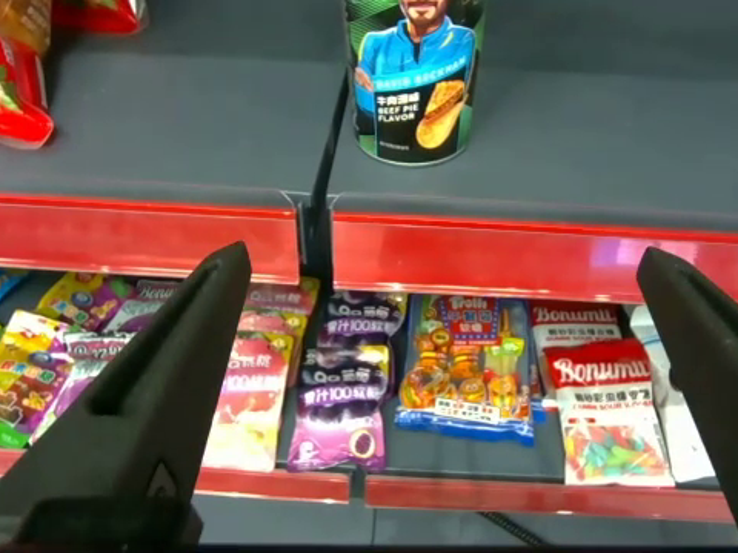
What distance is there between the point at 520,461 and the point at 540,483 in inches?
1.24

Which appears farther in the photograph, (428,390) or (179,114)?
(428,390)

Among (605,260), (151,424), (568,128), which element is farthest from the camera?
(568,128)

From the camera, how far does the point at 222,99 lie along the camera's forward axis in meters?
0.313

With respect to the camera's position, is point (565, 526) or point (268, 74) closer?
point (268, 74)

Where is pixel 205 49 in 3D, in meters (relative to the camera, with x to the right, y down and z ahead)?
(-0.110, -0.153, 0.351)

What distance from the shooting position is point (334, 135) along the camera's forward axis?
0.291 metres

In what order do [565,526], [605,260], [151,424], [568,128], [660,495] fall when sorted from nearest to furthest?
1. [151,424]
2. [605,260]
3. [568,128]
4. [660,495]
5. [565,526]

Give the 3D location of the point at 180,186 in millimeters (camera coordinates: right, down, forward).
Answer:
(-94, -45, 262)

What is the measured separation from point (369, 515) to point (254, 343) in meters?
0.456

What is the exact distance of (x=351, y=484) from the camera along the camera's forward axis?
566 millimetres

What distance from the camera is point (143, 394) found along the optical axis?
0.272 ft

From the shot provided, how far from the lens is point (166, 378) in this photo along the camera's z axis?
86mm

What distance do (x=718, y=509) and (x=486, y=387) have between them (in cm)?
30.2

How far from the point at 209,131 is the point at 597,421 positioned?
50.9cm

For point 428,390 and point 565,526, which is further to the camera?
point 565,526

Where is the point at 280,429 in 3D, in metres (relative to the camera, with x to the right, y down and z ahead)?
(-0.102, 0.179, 0.589)

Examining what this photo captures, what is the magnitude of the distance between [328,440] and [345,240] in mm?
386

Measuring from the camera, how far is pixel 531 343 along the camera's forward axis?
0.632 metres

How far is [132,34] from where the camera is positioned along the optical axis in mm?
370

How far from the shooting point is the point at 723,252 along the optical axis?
23.1cm

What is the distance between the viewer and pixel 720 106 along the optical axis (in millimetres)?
297

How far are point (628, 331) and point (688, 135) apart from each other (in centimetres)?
40.8
